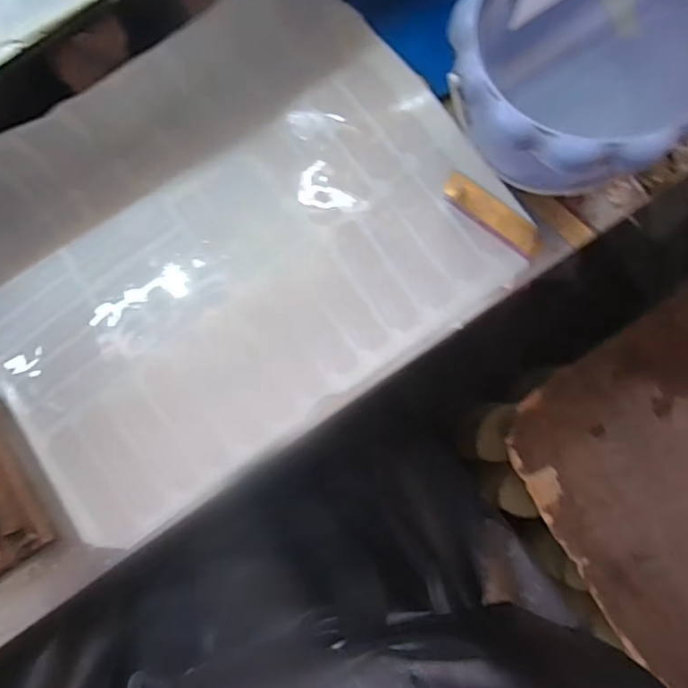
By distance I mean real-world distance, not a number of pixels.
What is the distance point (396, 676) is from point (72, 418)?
0.304m

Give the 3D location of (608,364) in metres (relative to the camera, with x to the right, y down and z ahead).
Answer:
(0.320, 0.025, 0.666)

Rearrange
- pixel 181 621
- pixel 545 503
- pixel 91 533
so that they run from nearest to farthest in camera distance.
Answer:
pixel 181 621, pixel 91 533, pixel 545 503

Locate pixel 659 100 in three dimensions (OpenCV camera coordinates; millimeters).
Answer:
(205, -160, 357)

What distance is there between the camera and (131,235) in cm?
43.2

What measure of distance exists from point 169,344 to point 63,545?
0.169 m

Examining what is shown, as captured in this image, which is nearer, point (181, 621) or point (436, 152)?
point (181, 621)

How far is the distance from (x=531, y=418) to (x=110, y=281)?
1.573ft

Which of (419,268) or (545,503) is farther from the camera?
(545,503)

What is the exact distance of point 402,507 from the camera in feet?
1.432

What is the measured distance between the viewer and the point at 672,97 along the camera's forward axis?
35.0cm

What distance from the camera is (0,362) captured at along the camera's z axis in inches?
16.13

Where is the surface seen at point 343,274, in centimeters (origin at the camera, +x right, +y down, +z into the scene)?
(-0.1, -5.4, 41.5)

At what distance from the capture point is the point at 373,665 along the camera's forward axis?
23.8cm

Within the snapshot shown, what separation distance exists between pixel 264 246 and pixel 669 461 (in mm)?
532

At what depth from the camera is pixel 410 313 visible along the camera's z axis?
0.405m

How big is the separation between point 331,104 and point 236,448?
281 millimetres

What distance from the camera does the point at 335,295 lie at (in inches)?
16.26

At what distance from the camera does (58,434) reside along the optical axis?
1.323 feet

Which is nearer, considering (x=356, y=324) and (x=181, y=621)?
(x=181, y=621)

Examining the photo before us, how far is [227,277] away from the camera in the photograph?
41.6cm

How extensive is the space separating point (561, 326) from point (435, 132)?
473 mm

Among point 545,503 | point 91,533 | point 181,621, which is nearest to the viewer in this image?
point 181,621
